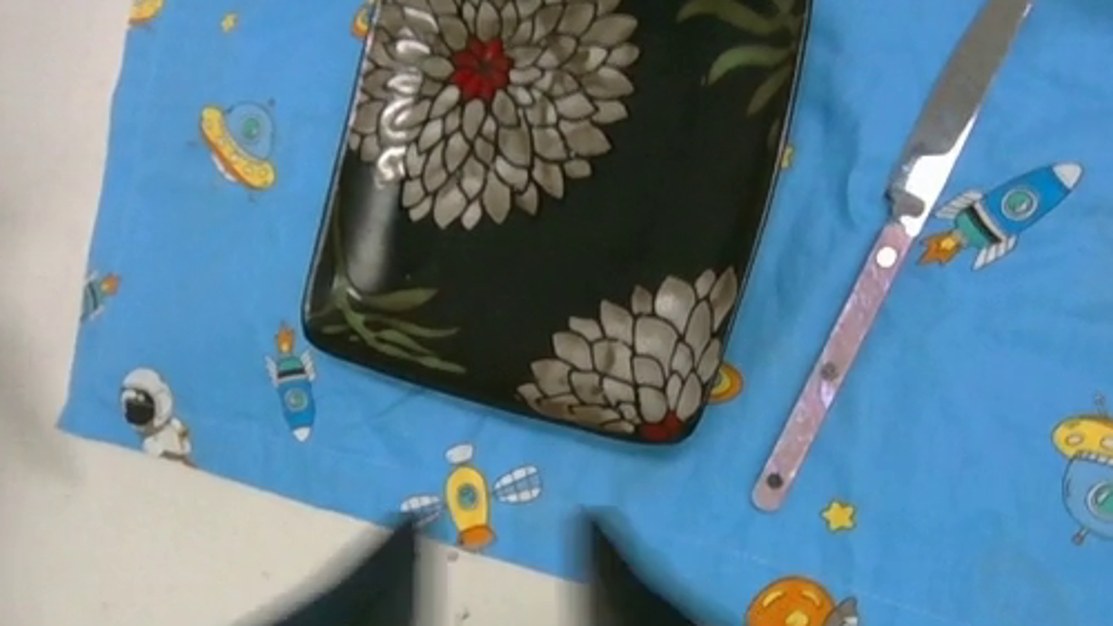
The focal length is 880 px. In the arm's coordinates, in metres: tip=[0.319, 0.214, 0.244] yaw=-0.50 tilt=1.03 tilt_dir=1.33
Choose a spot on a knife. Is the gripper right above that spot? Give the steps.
Knife: pixel (884, 261)
Where the gripper would land: (745, 508)
Error right in the picture ~ 0.056 m
Error up in the picture ~ 0.090 m
Picture right, in the arm's axes = (cos(yaw), sin(yaw)) = (cos(-0.50), sin(-0.50)) = (0.878, -0.479)
Picture up, in the arm's axes = (-sin(yaw), cos(yaw)) = (0.479, 0.878)
Move = error right * picture right + error up * picture up = 0.056 * (0.878, -0.479) + 0.090 * (0.479, 0.878) = (0.092, 0.052) m
Goal = tip + move = (0.319, 0.214) + (0.092, 0.052) = (0.411, 0.266) m
Length of the move = sqrt(0.092**2 + 0.052**2) = 0.106 m
Lined up (within 0.02 m)? 0.106 >= 0.02, so no
